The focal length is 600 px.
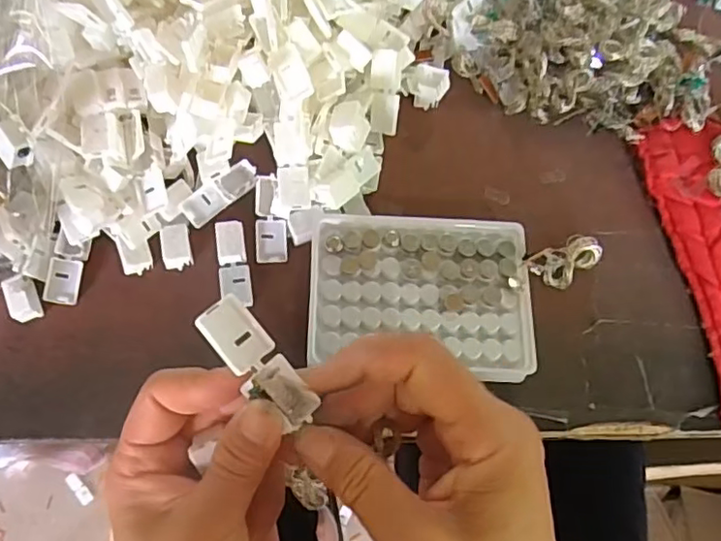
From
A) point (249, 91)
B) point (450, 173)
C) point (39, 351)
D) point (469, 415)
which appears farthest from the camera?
point (450, 173)

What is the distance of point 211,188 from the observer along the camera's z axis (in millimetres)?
378

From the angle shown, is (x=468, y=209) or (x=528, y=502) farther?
(x=468, y=209)

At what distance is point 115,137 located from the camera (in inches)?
13.74

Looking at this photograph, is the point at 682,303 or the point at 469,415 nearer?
the point at 469,415

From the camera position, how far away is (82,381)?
0.351 m

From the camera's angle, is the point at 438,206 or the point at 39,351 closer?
the point at 39,351

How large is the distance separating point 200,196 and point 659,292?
30.1 cm

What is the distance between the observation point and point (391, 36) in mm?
414

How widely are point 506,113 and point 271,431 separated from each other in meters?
0.311

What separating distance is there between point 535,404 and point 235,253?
205 mm

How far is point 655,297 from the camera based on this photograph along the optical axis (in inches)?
15.79

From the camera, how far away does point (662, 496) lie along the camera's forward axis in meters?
0.955

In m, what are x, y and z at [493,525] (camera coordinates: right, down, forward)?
(0.043, 0.083, 0.200)

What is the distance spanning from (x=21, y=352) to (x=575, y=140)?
39.2 cm

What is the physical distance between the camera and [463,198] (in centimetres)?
41.6

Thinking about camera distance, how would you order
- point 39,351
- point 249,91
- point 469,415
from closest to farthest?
point 469,415
point 39,351
point 249,91

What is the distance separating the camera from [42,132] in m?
0.344

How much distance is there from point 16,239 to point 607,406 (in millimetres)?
355

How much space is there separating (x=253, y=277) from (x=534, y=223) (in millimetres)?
190

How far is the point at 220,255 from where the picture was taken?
0.374m

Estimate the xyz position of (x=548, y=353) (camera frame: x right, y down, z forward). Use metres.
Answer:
(0.116, 0.051, 0.383)

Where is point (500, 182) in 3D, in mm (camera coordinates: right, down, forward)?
(96, -61, 424)
